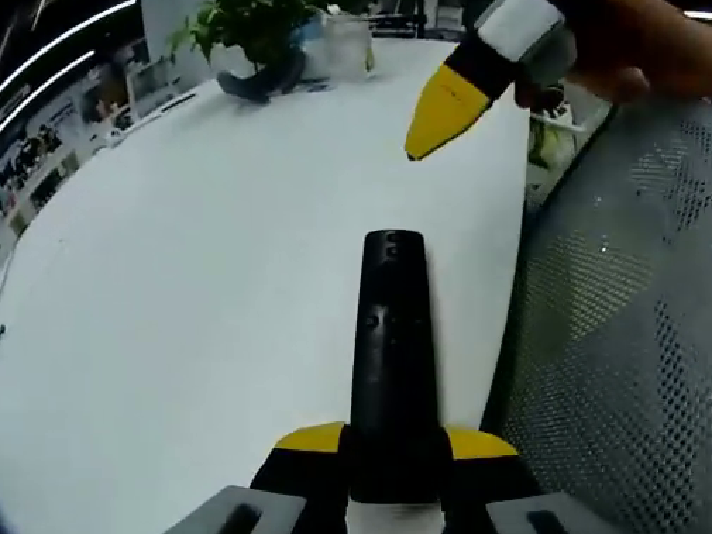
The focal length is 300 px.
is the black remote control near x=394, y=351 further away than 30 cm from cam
no

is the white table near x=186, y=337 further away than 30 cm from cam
no

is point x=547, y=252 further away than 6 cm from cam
yes

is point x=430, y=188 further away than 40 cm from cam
no

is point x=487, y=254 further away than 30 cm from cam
no

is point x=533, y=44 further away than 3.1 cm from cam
yes

